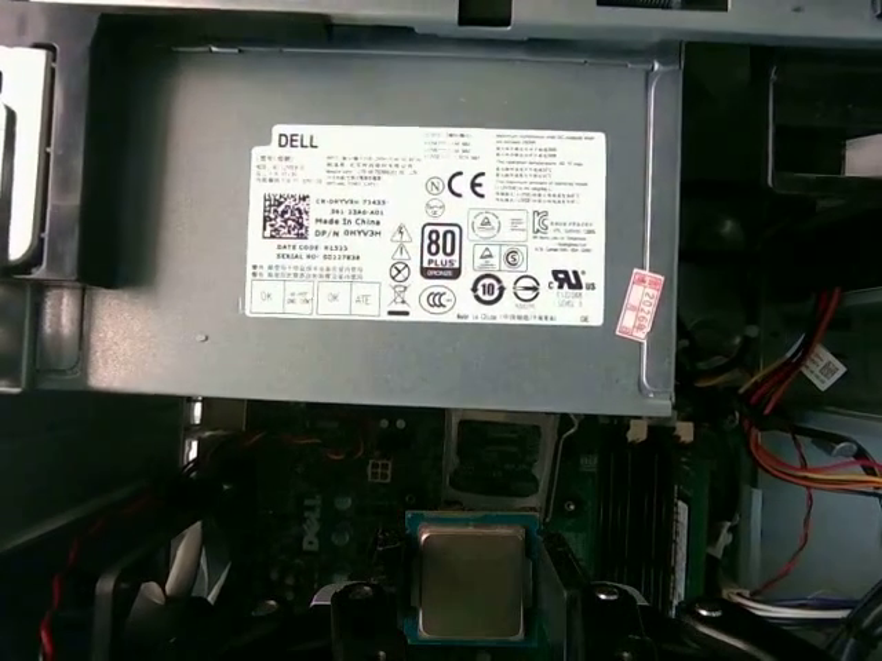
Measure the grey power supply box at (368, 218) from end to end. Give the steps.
Actual span: about 12.2 cm
Edge pixels: (116, 207), (676, 232)
Apparent span = sqrt((676 - 116)^2 + (232 - 207)^2) = 561 px
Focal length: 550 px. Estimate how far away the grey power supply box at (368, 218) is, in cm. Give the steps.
Distance = focal length * actual span / apparent span = 550 * 12.2 / 561 = 12.0 cm
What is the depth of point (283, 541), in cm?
25.7
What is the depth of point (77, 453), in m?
0.140
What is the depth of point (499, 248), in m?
0.118
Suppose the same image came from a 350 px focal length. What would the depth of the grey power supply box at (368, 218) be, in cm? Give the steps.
Distance = focal length * actual span / apparent span = 350 * 12.2 / 561 = 7.6 cm
